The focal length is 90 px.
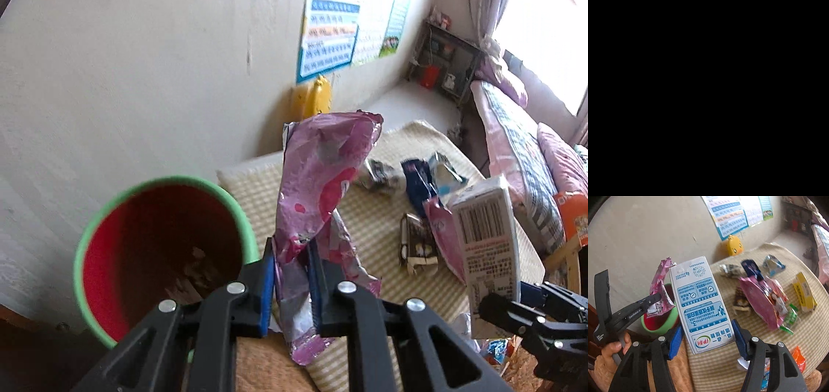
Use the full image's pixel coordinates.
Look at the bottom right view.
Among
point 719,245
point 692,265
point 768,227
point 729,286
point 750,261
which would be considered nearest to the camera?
point 692,265

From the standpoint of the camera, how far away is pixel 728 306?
0.267 metres

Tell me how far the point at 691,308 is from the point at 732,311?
0.589 feet

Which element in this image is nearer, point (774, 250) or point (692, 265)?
point (692, 265)

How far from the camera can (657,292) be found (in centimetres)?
19.0

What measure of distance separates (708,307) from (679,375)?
8.96 inches

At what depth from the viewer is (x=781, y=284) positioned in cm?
23.2

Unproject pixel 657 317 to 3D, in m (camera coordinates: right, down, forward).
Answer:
(-0.274, 0.124, 0.441)

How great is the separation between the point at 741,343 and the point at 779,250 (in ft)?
1.486

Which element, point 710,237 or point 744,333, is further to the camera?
point 710,237

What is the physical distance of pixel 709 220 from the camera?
0.485 m

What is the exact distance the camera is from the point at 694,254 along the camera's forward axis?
0.581m

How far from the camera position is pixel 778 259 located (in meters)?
0.284

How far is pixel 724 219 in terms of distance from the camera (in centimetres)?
53.1

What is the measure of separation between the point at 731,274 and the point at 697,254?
15.09 inches

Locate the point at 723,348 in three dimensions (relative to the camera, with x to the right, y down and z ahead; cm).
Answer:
(3.7, 13.5, 20.5)

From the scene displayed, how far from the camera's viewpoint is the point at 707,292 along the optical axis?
0.101m
